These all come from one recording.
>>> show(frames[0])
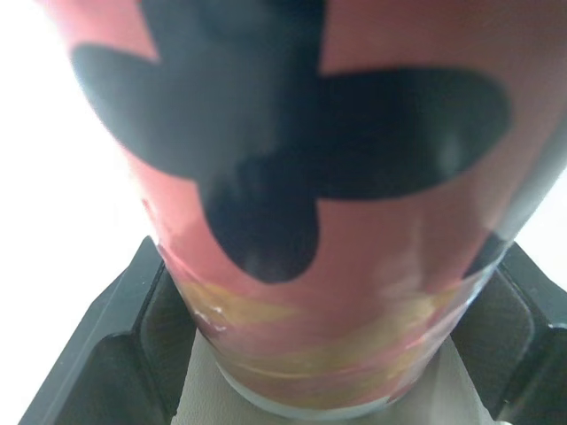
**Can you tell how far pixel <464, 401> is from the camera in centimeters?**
7.4

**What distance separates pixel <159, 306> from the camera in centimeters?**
6.1

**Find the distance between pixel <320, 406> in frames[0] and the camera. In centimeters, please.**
6.5

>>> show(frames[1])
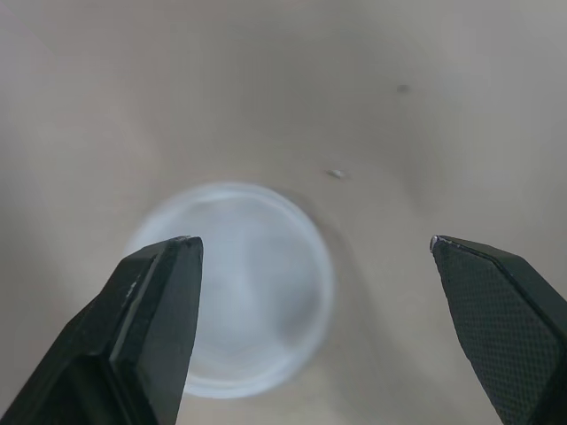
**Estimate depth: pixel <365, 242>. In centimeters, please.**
12.3

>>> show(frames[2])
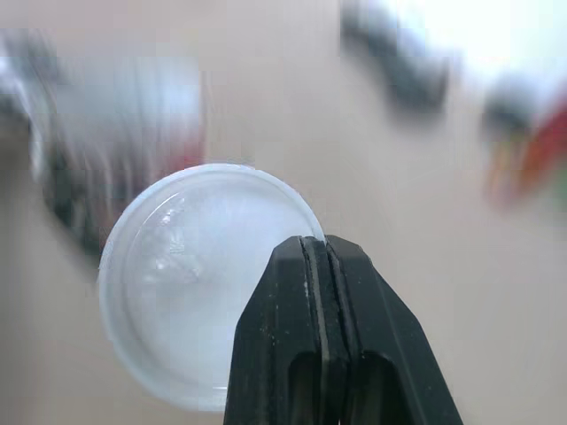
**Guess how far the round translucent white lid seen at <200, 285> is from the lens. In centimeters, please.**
10.9

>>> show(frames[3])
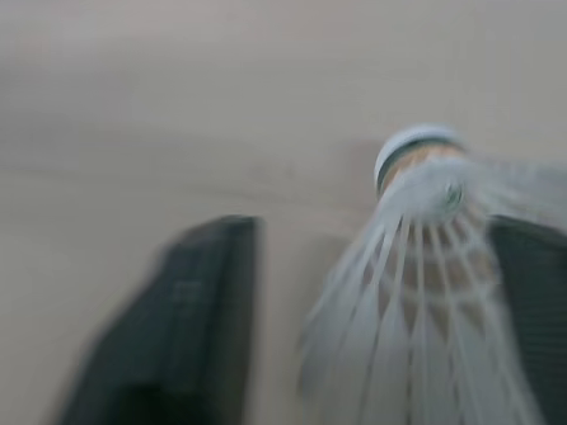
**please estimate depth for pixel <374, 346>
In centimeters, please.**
11.2

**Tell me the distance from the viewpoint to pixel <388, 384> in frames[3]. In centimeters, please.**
10.7

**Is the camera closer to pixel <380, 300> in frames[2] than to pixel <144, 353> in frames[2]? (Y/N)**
Y.

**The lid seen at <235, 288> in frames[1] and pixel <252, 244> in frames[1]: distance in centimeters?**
1.6

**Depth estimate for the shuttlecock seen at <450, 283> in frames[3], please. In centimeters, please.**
11.8

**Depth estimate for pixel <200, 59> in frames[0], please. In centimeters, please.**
3.7

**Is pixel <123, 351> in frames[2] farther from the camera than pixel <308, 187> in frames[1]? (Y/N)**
N.

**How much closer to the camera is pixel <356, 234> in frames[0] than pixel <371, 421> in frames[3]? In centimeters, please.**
5.5

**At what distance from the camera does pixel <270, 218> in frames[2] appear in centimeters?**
11.3

